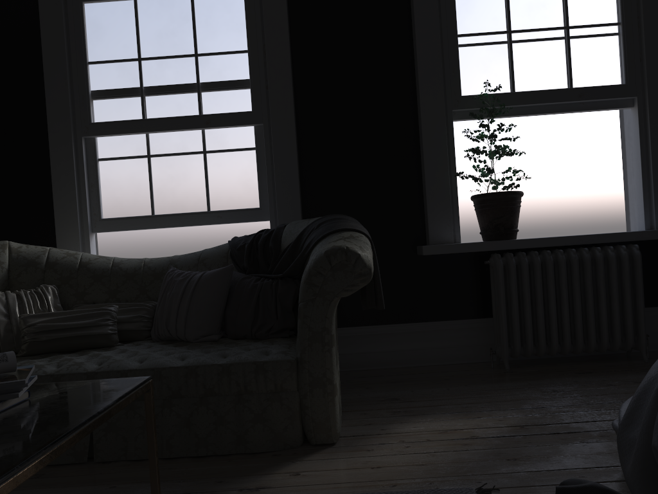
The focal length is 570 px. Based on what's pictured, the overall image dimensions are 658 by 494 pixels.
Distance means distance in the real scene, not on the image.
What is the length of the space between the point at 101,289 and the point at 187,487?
1.78m

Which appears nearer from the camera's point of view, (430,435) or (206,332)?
(430,435)

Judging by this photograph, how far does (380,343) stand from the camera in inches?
171

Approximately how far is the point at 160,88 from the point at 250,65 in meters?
0.70

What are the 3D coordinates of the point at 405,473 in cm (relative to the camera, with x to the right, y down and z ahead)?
(31, 87, 232)

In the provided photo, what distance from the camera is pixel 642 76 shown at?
4.22 meters

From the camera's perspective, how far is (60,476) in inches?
100

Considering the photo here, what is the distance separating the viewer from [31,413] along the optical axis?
4.68 ft

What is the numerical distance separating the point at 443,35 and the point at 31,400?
147 inches

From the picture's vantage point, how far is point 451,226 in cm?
421

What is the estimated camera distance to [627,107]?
4261 mm

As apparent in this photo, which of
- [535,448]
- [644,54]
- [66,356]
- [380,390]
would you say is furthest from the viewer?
[644,54]

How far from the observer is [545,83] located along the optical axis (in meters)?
4.24

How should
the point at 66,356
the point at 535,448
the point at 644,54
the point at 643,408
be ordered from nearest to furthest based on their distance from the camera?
the point at 643,408, the point at 535,448, the point at 66,356, the point at 644,54

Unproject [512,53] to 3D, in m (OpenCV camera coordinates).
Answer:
(1.36, -1.52, 4.23)

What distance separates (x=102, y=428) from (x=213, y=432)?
0.53m

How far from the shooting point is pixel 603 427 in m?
2.70

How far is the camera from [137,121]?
14.0 feet

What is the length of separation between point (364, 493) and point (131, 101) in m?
3.39

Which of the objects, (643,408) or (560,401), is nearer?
(643,408)

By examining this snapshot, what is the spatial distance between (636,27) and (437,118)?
63.2 inches

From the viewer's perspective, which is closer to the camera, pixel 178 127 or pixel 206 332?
pixel 206 332

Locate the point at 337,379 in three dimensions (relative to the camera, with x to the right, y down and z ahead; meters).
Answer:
(0.04, 0.59, 2.78)
